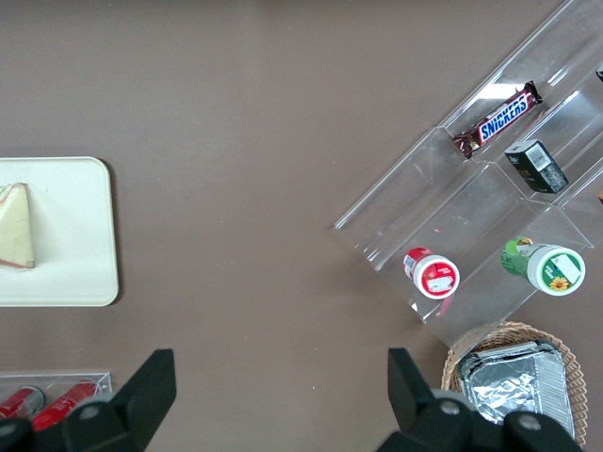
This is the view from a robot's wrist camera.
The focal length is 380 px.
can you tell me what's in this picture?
a robot gripper is over a grey-brown table with a white tray holding a sandwich-like wedge, a clear divided tray of snacks and small tubs, a clear bin with red cans or bottles, and a wicker basket with a foil-wrapped item.
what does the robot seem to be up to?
it looks like it's picking up or sorting food items among the containers on the table.
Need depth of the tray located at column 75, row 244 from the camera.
Approximately 64.1 cm.
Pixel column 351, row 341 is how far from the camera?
Approximately 64.6 cm.
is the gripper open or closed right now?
it's open
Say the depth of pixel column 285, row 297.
Approximately 63.8 cm.
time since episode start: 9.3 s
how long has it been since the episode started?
9.3 seconds
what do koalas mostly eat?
koalas mostly eat eucalyptus leaves.
